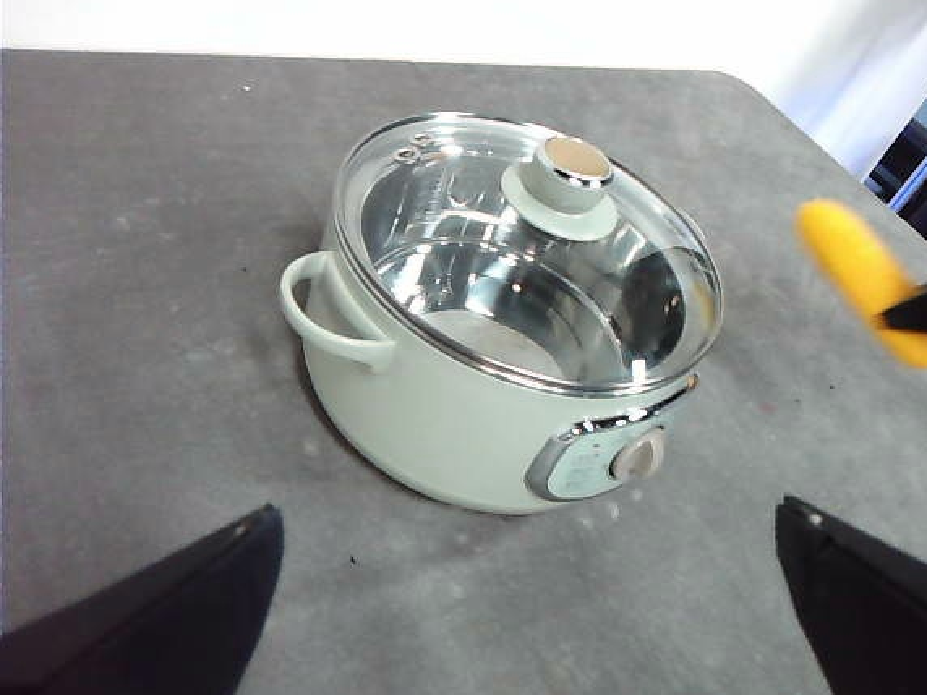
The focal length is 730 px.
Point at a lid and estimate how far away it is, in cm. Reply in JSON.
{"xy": [521, 250], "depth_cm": 50.8}
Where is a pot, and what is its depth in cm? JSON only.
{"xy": [509, 319], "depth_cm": 55.3}
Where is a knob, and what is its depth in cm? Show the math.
Position in the image: (639, 457)
Endpoints: (613, 475), (663, 444)
Span in the image = sqrt((663 - 613)**2 + (475 - 444)**2) = 59 px
True span ~ 3.3 cm
Distance from the camera = focal length * true span / span in the image = 730 * 3.3 / 59 = 40.8 cm
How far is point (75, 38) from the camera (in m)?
0.63
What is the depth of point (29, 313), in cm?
44.9
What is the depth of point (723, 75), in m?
1.10
